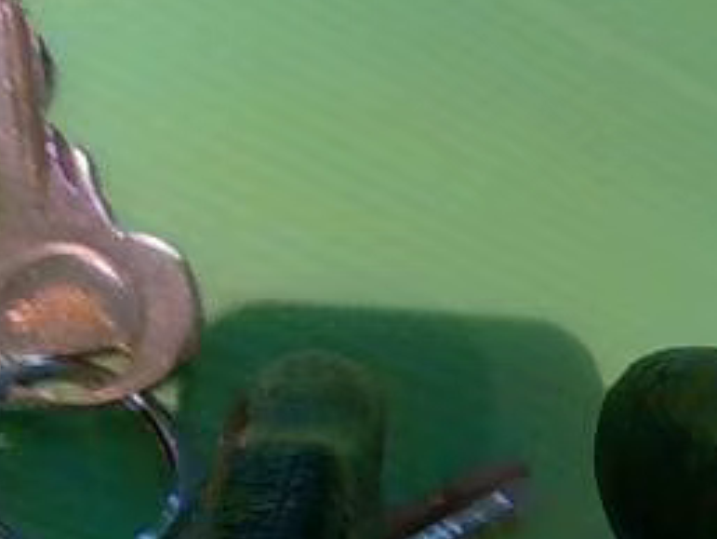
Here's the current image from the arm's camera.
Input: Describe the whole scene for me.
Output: This is a blurry close view of a green surface, with a shiny, uneven-edged metal piece and a thin metal ring at the left. A darker green area with rounded corners lies along the bottom, with a dark shape and a thin reddish and silvery strip in it. A dark rounded shape comes in at the lower right.
Input: Can you estimate how far point x=684, y=537 is from the point at x=51, y=275? [centimetres]
Output: roughly 6.8 centimetres
Input: Which of point x=684, y=537 or point x=372, y=328 is the shorter distance from the camera?
Output: point x=684, y=537
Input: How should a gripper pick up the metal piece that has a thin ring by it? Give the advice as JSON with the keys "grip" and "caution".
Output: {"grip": "close gently but firmly on the flat sides of the metal piece", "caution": "avoid snagging the thin ring as you lift"}
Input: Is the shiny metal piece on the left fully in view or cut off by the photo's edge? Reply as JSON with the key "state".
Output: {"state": "cut off by the photo's edge"}
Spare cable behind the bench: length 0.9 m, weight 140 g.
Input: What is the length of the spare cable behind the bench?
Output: 0.9 m
Input: From the camera's point of view, which is nearer: the point at x=51, y=275 or point x=221, y=495?
Output: point x=221, y=495
